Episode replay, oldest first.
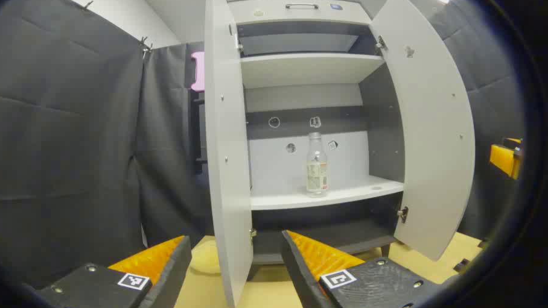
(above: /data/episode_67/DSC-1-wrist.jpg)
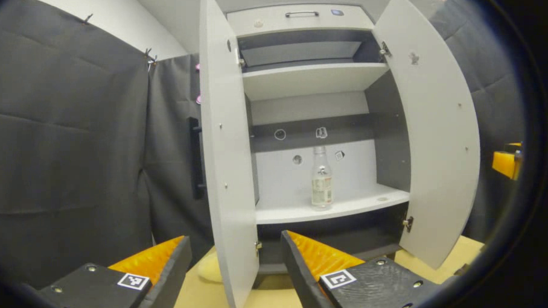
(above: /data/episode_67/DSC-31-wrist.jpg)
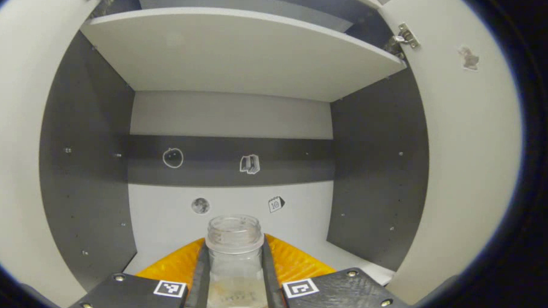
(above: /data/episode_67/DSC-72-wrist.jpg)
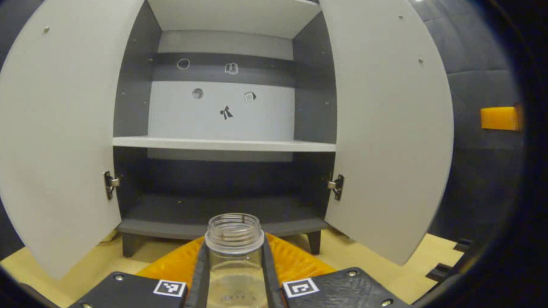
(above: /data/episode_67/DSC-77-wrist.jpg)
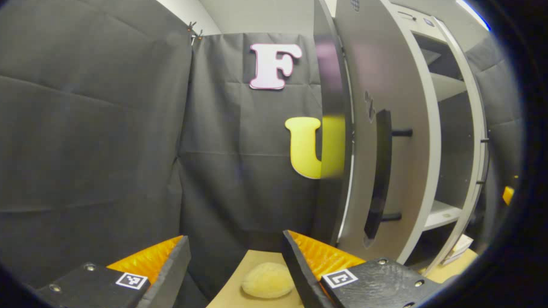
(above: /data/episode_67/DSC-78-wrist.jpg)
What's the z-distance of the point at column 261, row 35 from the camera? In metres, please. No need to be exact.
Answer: 1.05m
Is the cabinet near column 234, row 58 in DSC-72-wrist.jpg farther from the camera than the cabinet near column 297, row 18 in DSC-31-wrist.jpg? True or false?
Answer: false
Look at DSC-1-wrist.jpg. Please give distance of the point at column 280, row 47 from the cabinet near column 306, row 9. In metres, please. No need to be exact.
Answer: 0.25m
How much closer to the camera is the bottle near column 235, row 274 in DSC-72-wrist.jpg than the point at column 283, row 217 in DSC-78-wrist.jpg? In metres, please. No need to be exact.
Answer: 0.84m
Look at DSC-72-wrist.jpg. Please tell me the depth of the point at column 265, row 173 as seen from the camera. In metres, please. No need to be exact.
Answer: 0.46m
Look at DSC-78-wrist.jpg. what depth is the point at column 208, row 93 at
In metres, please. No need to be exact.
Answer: 0.95m
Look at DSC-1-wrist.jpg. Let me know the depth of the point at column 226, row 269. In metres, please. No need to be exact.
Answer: 0.25m
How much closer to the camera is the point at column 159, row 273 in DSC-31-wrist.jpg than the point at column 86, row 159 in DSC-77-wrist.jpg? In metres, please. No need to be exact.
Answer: 0.11m
